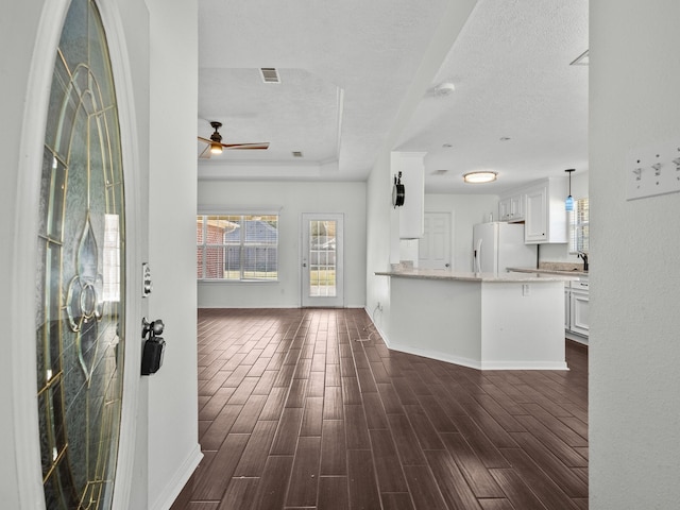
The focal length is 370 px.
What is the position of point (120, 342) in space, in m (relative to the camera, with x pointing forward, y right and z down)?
(1.10, -0.66, 0.26)

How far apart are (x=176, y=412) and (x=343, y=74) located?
2.64m

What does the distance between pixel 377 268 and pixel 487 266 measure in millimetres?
2667

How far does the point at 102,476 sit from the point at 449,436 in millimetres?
1824

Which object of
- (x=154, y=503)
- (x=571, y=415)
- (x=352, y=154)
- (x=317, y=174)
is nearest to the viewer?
(x=154, y=503)

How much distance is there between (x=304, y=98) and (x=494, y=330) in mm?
3183

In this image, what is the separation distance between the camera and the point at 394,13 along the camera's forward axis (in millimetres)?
2248

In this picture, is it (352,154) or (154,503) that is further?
(352,154)

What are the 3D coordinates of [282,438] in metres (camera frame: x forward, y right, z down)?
(2.16, -0.34, 1.07)

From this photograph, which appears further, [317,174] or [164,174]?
[317,174]

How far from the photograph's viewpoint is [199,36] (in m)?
2.54

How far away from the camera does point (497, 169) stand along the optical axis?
5.50m

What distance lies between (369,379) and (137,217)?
248 centimetres

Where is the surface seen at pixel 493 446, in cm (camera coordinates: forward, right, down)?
(208, 86, 108)

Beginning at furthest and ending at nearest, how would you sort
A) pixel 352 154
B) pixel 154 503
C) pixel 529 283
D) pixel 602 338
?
pixel 352 154 > pixel 529 283 > pixel 154 503 > pixel 602 338

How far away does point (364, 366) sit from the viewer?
3588mm

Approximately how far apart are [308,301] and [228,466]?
562 centimetres

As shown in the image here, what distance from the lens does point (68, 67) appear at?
833mm

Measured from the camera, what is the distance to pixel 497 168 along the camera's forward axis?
5434 millimetres

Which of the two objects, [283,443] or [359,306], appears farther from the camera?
[359,306]

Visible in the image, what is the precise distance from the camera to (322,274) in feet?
24.6

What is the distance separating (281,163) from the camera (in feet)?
23.0

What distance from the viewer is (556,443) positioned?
2127 millimetres
